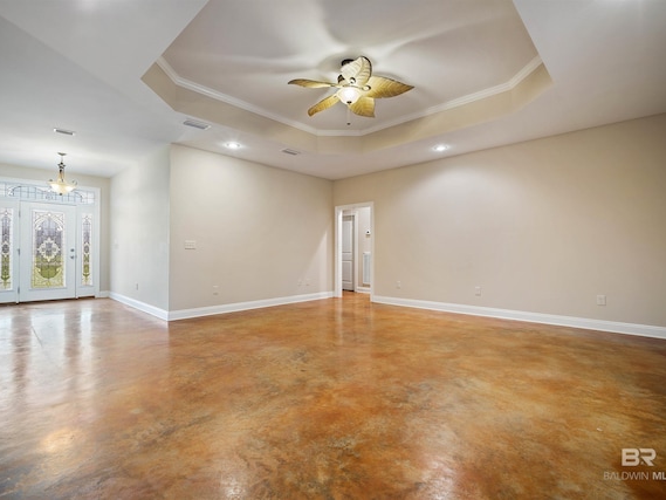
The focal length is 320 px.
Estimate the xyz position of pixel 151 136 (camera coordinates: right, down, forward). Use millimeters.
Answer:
(-2819, -1759, 4907)

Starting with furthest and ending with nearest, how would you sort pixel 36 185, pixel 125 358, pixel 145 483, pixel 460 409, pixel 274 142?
pixel 36 185
pixel 274 142
pixel 125 358
pixel 460 409
pixel 145 483

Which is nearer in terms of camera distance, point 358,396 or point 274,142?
point 358,396

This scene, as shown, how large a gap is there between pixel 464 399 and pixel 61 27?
431cm

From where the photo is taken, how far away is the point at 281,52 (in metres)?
3.43

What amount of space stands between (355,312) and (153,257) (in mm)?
3750

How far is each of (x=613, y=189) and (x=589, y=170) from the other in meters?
0.40

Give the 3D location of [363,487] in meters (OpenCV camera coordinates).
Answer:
(0.14, 1.14, 1.55)

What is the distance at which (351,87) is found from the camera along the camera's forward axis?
3598mm

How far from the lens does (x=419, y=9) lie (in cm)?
288

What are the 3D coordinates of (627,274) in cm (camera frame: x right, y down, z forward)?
(400, 34, 447)

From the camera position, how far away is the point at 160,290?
537cm

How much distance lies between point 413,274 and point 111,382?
5268 mm

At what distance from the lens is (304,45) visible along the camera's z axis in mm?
3328

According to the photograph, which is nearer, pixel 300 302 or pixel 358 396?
pixel 358 396

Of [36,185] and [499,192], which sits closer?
[499,192]

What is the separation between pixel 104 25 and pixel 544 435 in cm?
431

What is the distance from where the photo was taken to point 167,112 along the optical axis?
409cm

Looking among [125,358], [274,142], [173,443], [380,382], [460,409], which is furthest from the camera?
[274,142]

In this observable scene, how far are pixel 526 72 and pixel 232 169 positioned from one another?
473cm

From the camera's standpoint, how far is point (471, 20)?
3.02m

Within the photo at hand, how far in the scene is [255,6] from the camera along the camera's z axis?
2.77 meters

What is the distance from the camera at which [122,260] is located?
6.90 m
